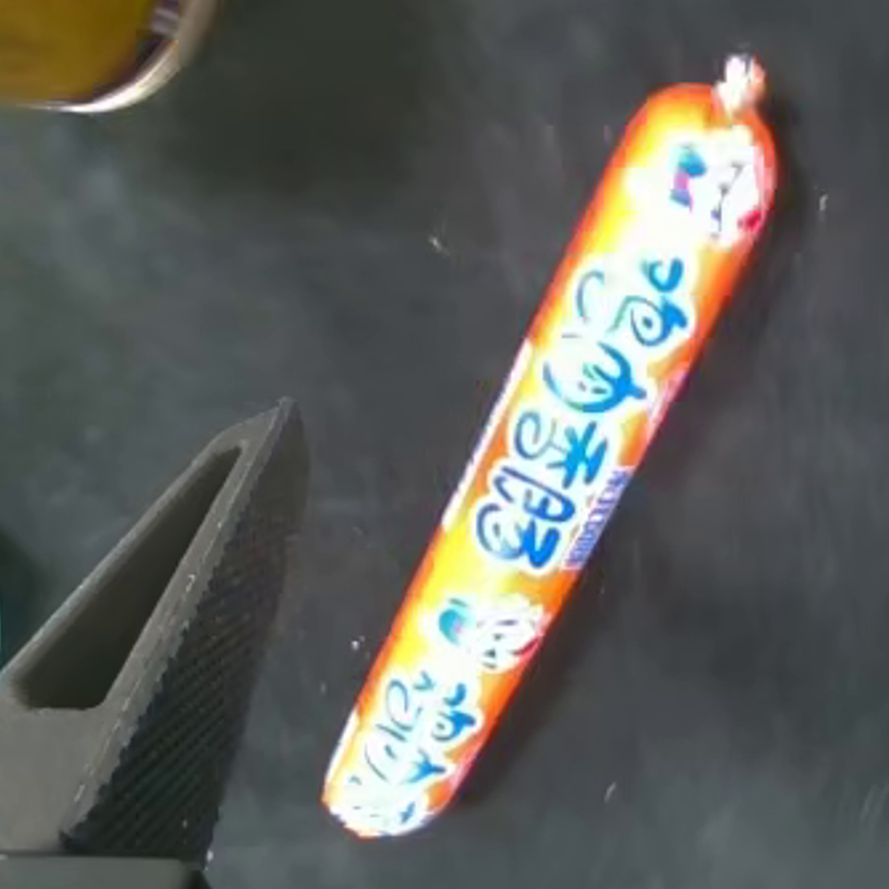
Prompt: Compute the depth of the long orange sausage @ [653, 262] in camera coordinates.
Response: Its depth is about 13.9 centimeters.

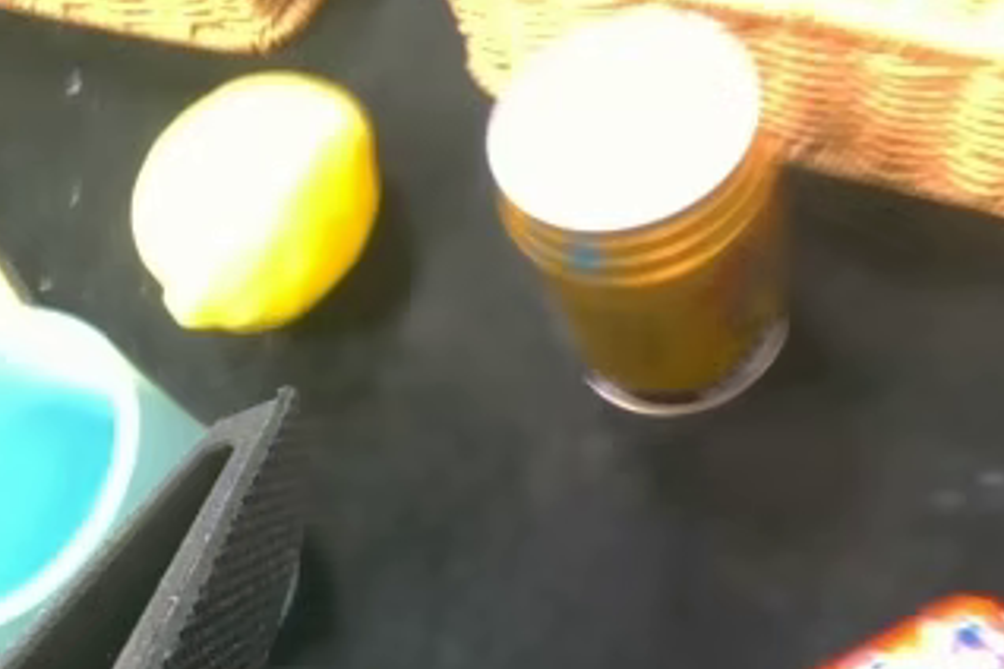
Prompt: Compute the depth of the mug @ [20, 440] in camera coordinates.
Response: Its depth is about 26.1 centimeters.

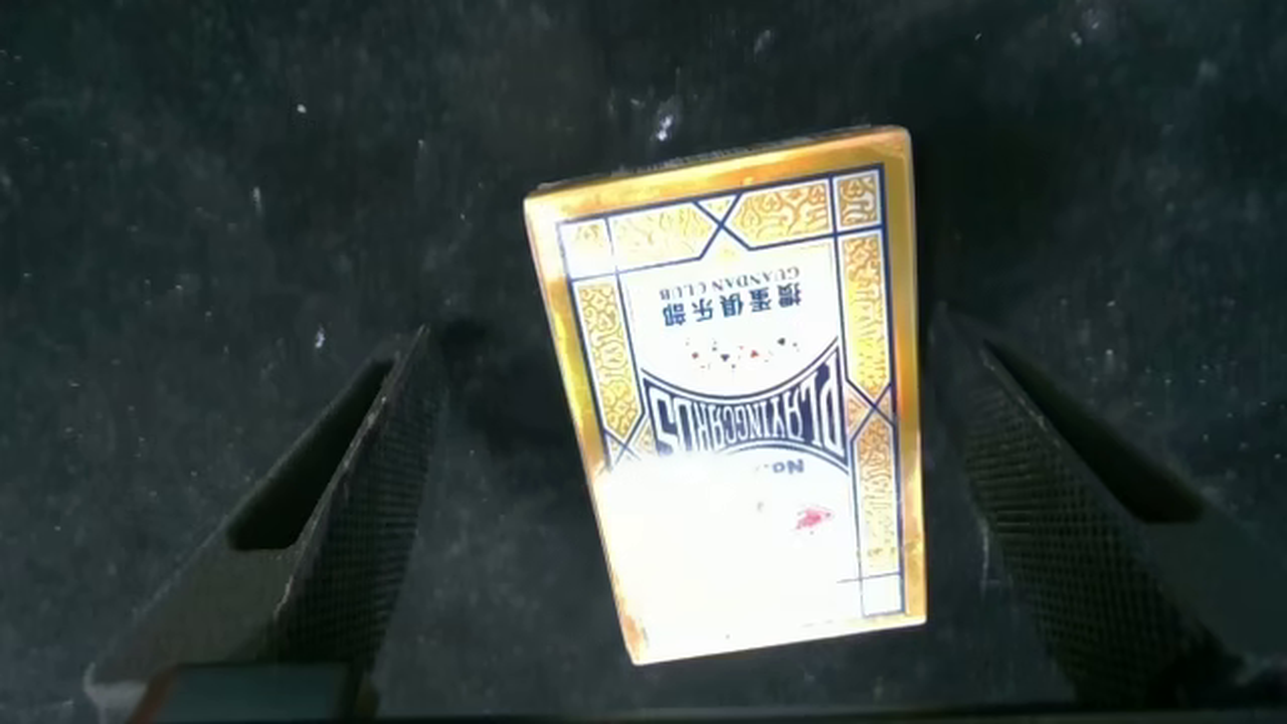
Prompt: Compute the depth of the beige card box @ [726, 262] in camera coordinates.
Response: Its depth is about 10.7 centimeters.

